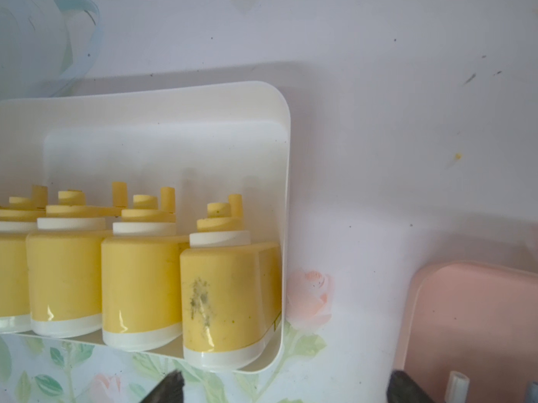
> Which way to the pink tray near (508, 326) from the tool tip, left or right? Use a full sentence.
To reach the pink tray near (508, 326), the hand has to go right.
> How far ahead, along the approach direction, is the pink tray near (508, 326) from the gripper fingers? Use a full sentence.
The approach-axis offset between the TCP and the pink tray near (508, 326) is 7.3 centimeters.
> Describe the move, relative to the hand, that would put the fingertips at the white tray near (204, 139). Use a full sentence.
Relative to the gripper's fingertips, the white tray near (204, 139) is positioned 7.3 centimeters left, 5.6 centimeters up and 17.0 centimeters forward.
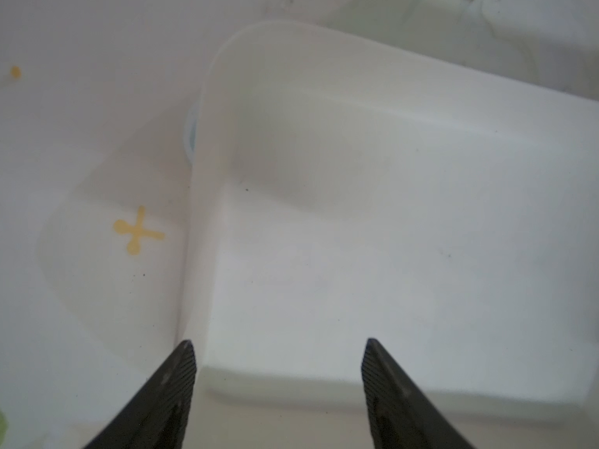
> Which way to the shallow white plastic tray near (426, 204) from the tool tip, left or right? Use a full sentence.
To reach the shallow white plastic tray, the hand has to go right.
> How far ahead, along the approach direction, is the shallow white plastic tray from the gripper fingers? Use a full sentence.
The approach-axis offset between the TCP and the shallow white plastic tray is 6.0 centimeters.
